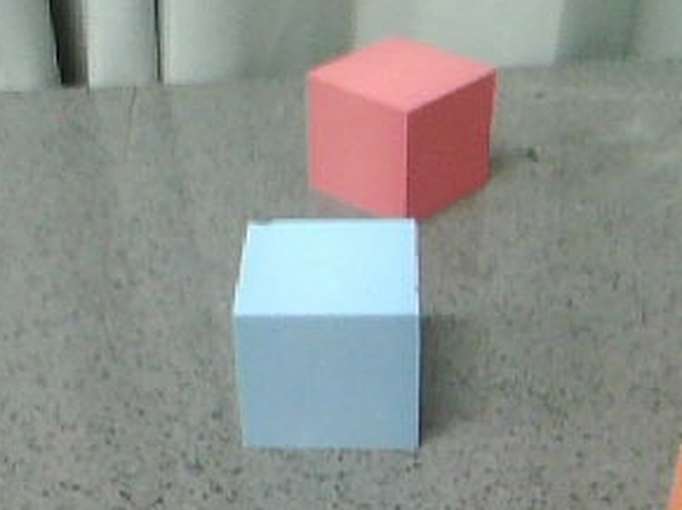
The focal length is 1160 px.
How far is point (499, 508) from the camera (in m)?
0.380
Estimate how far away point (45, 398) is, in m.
0.434
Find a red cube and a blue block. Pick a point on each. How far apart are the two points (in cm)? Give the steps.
Red cube: pixel (403, 109), depth ≈ 49.4 cm
Blue block: pixel (330, 290), depth ≈ 38.5 cm
Offset in the image plane ≈ 8.7 cm
Depth offset = 49.4 - 38.5 = 10.9 cm
Straight-line distance = sqrt(offset in the image plane^2 + depth offset^2) = sqrt(8.7^2 + 10.9^2) = 13.9 cm
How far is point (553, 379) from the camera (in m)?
0.435
